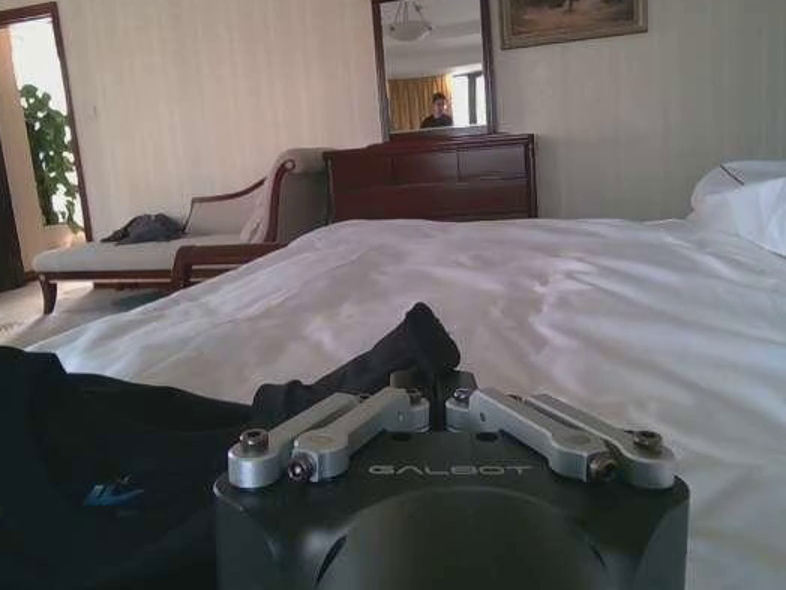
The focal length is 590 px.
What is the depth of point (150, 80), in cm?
405.3
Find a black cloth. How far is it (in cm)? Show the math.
Pixel: (149, 227)
Endpoints: (113, 231), (182, 225)
Span in pixels = sqrt((182 - 113)^2 + (231 - 225)^2) = 69 px
Actual span: about 44.1 cm
Distance = focal length * actual span / span in pixels = 590 * 44.1 / 69 = 377.1 cm
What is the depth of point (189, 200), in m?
4.13
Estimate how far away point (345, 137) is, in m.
3.76
